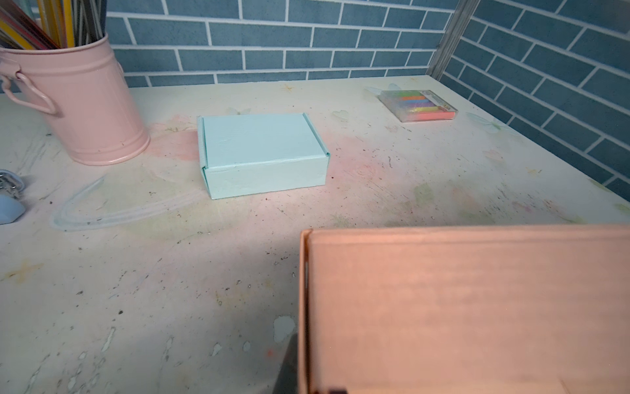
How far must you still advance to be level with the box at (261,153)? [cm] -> roughly 20.8 cm
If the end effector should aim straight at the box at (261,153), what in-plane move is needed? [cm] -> left 5.2 cm / up 3.0 cm
